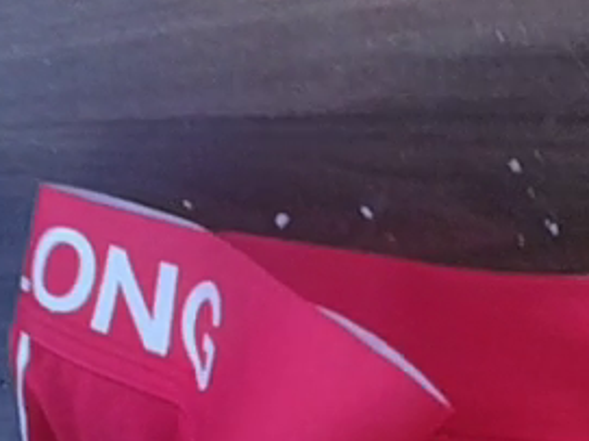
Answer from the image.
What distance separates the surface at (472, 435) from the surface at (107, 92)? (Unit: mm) About 134 millimetres
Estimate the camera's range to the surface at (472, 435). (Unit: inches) About 5.7 inches
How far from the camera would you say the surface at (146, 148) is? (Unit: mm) About 196 millimetres
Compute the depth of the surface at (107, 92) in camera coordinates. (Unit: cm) About 20.4 centimetres
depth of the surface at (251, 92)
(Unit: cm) About 18.0 centimetres
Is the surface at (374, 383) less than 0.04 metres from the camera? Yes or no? No
